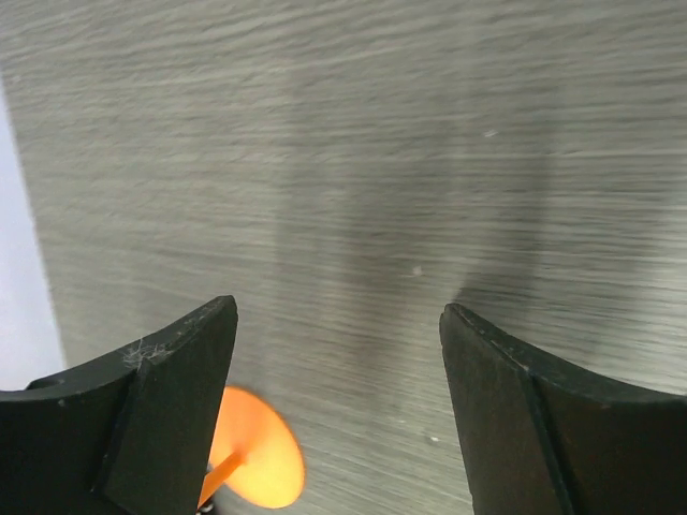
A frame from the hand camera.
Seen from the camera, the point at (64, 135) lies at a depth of 0.240 metres.
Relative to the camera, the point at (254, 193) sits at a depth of 0.185 metres.
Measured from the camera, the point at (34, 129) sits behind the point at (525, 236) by 0.117 metres.
